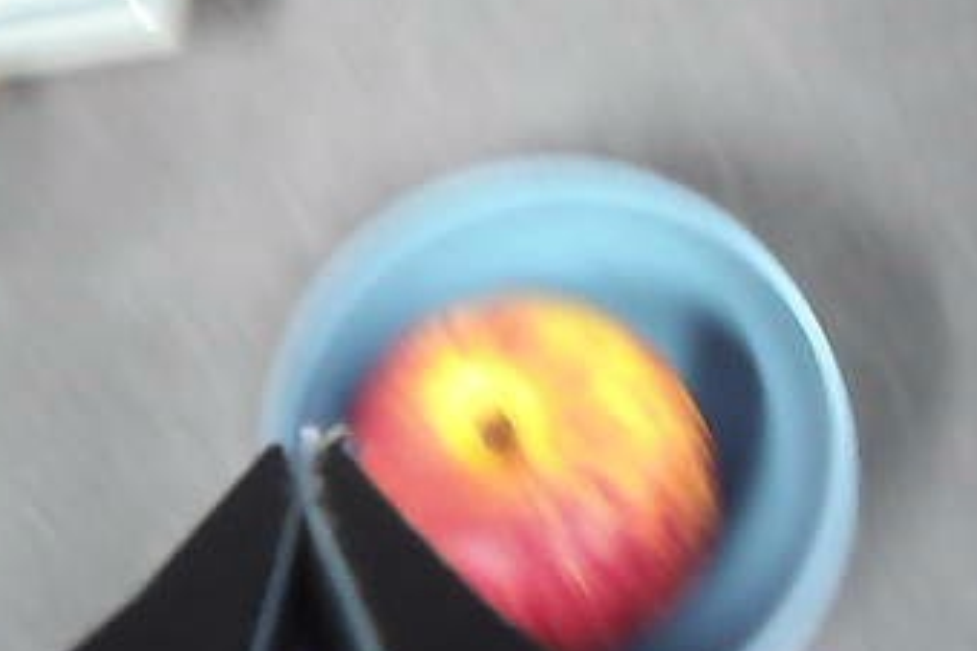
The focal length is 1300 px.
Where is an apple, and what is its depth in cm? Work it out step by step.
Pixel: (546, 447)
Endpoints: (421, 327), (684, 590)
Apparent size = √((684 - 421)² + (590 - 327)²) = 372 px
Actual size ≈ 7.5 cm
Distance from the camera = focal length · actual size / apparent size = 1300 · 7.5 / 372 = 26.2 cm
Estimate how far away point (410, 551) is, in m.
0.10
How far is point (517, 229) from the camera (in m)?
0.30
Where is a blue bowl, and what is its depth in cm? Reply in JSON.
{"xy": [615, 237], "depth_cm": 29.1}
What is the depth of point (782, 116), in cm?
32.2
